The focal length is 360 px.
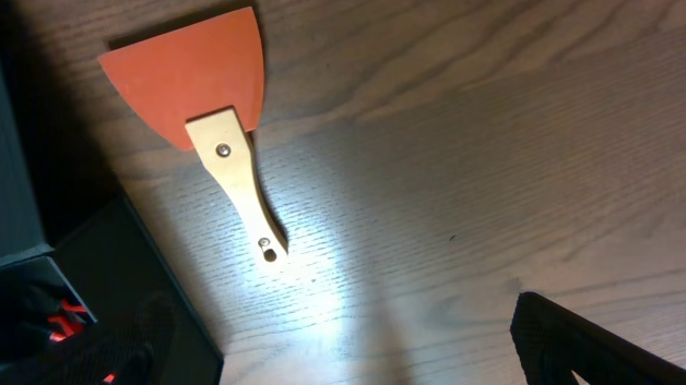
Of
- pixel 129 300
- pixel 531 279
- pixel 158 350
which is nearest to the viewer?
pixel 158 350

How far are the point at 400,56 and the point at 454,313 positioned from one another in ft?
0.774

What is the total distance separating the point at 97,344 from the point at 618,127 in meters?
0.345

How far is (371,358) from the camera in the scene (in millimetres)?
345

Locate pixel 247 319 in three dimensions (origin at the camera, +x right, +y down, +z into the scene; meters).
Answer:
(-0.085, 0.112, 0.312)

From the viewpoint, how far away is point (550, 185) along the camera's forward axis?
29.0cm

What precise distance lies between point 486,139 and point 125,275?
0.275 metres

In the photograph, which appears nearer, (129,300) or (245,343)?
(129,300)

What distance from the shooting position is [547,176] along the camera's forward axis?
286mm

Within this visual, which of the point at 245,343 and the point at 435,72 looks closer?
the point at 435,72

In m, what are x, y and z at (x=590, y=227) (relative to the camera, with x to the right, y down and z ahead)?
(0.217, 0.031, 0.310)

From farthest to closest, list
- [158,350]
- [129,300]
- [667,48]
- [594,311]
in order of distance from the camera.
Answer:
[594,311], [667,48], [129,300], [158,350]

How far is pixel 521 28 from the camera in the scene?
0.791 feet

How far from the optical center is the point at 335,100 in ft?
0.813

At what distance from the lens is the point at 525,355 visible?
3.53 inches

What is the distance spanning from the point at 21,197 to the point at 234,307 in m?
0.174

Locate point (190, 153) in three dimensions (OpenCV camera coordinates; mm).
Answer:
(-109, -28, 252)

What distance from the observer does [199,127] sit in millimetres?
231

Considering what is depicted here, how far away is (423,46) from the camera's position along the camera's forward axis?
0.239 metres

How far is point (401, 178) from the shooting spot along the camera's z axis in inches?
10.82

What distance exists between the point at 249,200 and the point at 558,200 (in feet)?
0.823

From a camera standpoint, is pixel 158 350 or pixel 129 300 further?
pixel 129 300

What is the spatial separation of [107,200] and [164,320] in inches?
7.94
